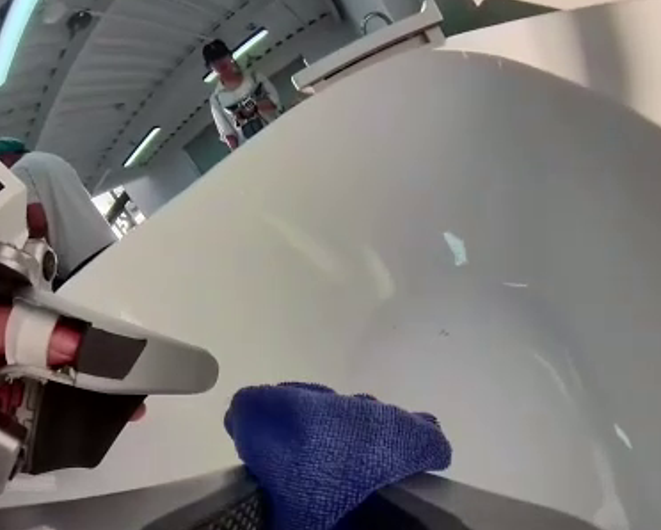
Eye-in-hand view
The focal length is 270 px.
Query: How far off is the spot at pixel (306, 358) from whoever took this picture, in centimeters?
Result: 44.3 centimeters
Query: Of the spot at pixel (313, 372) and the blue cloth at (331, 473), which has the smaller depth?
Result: the blue cloth at (331, 473)
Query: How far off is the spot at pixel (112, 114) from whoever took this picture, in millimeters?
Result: 3056 millimeters
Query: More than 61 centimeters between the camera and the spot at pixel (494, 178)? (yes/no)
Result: no
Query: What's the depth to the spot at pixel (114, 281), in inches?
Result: 9.6 inches
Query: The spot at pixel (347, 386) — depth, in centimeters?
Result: 47.7 centimeters
